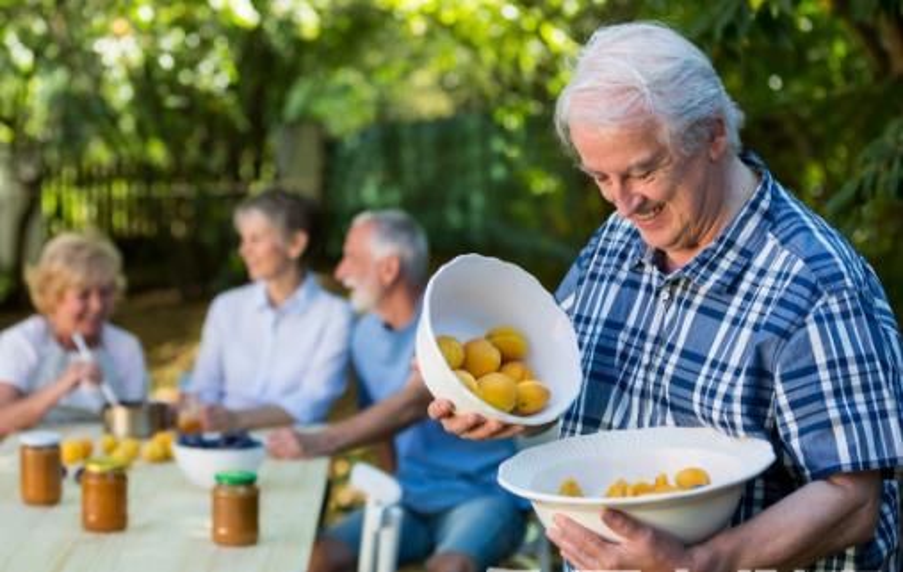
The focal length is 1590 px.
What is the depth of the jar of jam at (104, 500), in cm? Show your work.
Edges: (104, 460), (104, 532)
Real span ~ 14.4 cm
Span in pixels = 532 - 460 = 72 px
Depth = focal length * real span / span in pixels = 1590 * 14.4 / 72 = 318.0 cm
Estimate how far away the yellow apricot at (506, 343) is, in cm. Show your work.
Edges: (486, 338), (525, 338)
Real span ~ 6.2 cm
Span in pixels = 525 - 486 = 39 px
Depth = focal length * real span / span in pixels = 1590 * 6.2 / 39 = 252.8 cm
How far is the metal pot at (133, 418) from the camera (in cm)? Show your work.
Edges: (102, 417), (173, 417)
Real span ~ 18.6 cm
Span in pixels = 173 - 102 = 71 px
Depth = focal length * real span / span in pixels = 1590 * 18.6 / 71 = 416.5 cm
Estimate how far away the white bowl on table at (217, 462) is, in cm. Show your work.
Edges: (173, 457), (263, 460)
Real span ~ 19.9 cm
Span in pixels = sqrt((263 - 173)**2 + (460 - 457)**2) = 90 px
Depth = focal length * real span / span in pixels = 1590 * 19.9 / 90 = 351.6 cm
